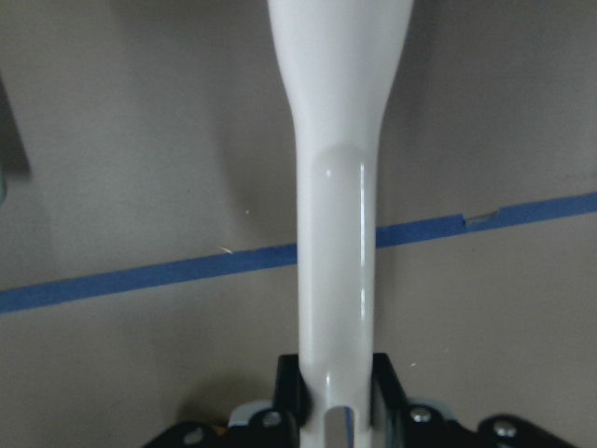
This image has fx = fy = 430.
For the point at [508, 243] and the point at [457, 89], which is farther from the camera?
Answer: Between the point at [508, 243] and the point at [457, 89], the object deeper in the scene is the point at [508, 243].
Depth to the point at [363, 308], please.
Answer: The distance from the camera to the point at [363, 308] is 5.1 inches.
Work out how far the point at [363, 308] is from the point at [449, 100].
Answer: The Euclidean distance from the point at [363, 308] to the point at [449, 100] measures 3.6 inches.
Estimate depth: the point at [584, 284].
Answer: The distance from the camera to the point at [584, 284] is 8.4 inches.
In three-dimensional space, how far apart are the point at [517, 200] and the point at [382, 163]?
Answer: A string stretched from the point at [517, 200] to the point at [382, 163] would measure 2.6 inches.
